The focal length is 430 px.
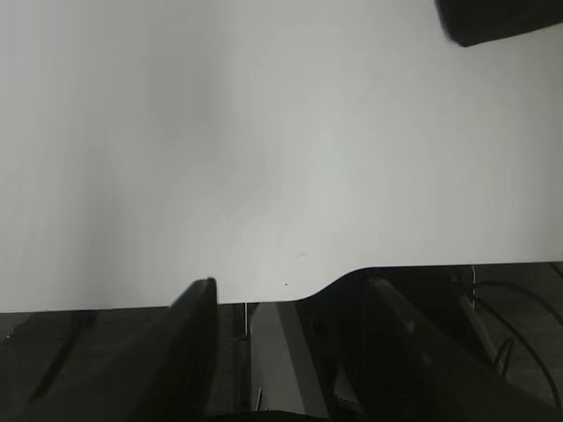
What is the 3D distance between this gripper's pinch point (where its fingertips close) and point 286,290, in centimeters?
19.9

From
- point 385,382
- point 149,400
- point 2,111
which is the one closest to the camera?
point 149,400

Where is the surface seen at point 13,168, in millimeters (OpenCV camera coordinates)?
(-178, -19, 290)

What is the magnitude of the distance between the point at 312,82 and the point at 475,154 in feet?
0.427

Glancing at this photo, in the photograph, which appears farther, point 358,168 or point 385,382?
point 358,168

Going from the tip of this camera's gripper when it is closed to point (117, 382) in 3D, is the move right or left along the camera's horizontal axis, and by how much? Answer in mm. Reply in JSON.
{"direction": "left", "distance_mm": 29}

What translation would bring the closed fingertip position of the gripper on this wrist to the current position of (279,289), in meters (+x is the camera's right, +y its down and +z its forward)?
(-0.004, 0.033, 0.196)

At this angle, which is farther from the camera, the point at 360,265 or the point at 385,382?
the point at 360,265

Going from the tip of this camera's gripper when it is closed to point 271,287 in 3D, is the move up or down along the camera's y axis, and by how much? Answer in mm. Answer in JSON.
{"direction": "down", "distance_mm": 31}

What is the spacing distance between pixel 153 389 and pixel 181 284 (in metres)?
0.248

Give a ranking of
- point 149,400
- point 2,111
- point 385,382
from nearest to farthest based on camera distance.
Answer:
point 149,400
point 385,382
point 2,111

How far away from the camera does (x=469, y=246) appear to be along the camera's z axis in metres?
0.325

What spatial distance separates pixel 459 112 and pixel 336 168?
0.097 metres

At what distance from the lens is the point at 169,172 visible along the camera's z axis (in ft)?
0.984

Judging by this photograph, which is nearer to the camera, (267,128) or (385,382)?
(385,382)

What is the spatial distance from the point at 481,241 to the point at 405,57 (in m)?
0.147

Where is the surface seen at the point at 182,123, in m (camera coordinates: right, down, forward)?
(-0.068, -0.050, 0.297)

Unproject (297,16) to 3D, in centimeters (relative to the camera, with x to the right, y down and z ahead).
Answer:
(1.1, -12.2, 29.5)

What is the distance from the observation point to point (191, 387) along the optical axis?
0.092 m

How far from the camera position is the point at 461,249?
1.066 feet

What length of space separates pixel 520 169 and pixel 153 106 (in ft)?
0.877

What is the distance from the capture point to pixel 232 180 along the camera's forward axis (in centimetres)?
30.4

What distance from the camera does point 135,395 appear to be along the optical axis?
6.6cm

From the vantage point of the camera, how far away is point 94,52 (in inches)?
11.26

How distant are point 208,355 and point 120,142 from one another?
0.726 feet

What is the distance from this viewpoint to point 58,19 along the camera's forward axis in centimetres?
28.1

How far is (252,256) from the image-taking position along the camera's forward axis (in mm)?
312
